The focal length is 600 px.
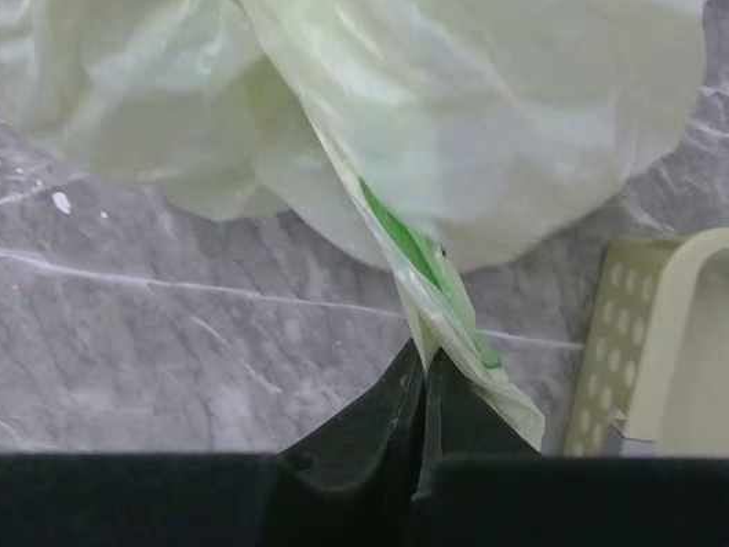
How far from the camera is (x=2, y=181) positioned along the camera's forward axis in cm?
24.4

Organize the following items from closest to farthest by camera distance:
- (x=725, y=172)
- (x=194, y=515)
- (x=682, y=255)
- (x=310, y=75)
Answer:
(x=194, y=515), (x=310, y=75), (x=682, y=255), (x=725, y=172)

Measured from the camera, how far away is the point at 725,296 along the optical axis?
23.8 cm

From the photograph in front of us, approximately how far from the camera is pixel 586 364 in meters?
0.23

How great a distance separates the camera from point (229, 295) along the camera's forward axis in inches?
9.75

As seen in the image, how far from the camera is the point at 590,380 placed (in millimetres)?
226

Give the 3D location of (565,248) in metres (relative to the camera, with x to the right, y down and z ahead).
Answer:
(0.084, -0.010, 0.240)

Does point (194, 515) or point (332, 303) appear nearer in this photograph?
point (194, 515)

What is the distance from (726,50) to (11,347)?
309mm

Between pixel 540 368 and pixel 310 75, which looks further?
pixel 540 368

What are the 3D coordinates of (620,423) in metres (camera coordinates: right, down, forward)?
(0.076, 0.045, 0.168)

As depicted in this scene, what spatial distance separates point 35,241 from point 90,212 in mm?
24

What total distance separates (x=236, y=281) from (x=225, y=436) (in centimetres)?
6.5

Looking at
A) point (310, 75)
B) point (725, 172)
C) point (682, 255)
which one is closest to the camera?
point (310, 75)

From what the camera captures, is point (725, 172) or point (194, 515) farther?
point (725, 172)

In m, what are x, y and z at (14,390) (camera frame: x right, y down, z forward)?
(-0.136, 0.046, 0.256)

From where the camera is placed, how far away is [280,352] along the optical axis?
0.25 m

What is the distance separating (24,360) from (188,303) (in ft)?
0.22

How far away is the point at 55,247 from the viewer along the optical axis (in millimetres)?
247

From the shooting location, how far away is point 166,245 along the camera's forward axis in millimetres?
246

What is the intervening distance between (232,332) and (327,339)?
0.04m

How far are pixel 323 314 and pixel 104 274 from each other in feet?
0.28

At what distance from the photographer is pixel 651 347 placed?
6.28 inches
